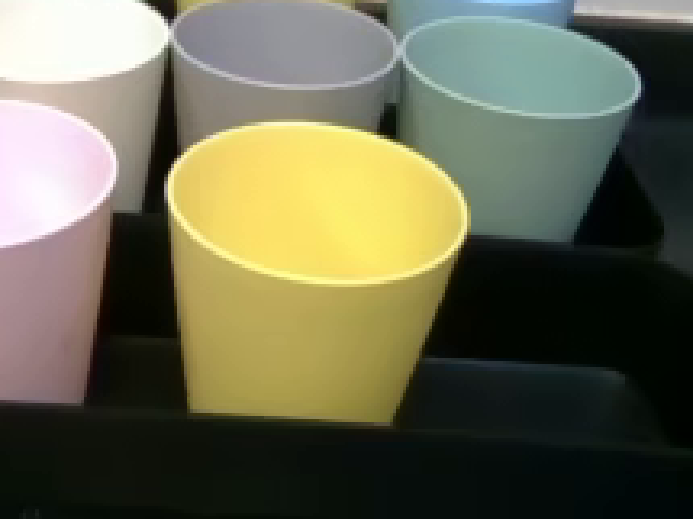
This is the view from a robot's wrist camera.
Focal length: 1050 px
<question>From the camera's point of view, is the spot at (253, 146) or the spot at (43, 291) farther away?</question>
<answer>the spot at (253, 146)</answer>
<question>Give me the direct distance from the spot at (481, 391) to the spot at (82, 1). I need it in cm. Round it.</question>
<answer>~19 cm</answer>
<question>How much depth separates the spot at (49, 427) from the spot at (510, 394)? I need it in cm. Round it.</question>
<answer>~9 cm</answer>
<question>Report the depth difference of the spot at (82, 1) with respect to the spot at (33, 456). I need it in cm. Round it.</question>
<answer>~10 cm</answer>
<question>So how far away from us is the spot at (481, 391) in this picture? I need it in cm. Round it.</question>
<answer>~35 cm</answer>
